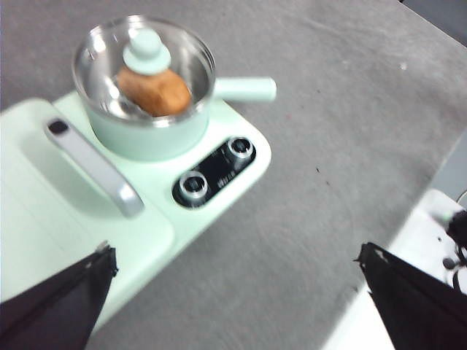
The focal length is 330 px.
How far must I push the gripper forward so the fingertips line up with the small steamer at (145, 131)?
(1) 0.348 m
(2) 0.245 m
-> (2)
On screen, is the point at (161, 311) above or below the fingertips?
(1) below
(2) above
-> (1)
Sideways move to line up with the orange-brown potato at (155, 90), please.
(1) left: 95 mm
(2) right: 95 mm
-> (1)
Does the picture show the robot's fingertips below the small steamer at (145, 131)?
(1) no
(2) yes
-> (2)
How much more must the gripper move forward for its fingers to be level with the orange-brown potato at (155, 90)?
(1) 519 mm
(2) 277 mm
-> (2)
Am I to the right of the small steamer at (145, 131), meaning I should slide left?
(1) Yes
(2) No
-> (1)
